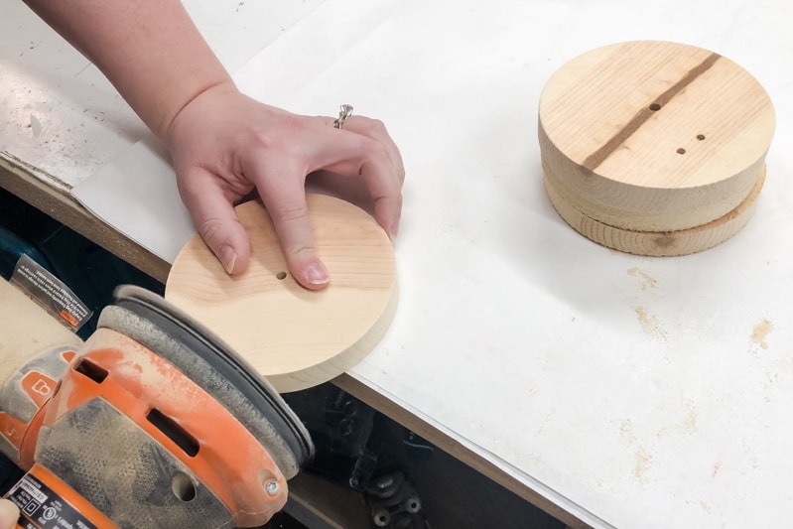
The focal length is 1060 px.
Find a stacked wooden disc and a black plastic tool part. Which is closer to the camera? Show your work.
Stacked wooden disc: at (654, 146), depth ≈ 60.1 cm
Black plastic tool part: at (220, 364), depth ≈ 51.3 cm
Compare the depths: 51.3 < 60.1
Answer: black plastic tool part
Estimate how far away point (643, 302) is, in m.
0.618
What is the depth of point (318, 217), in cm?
64.4
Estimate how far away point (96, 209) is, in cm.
67.9
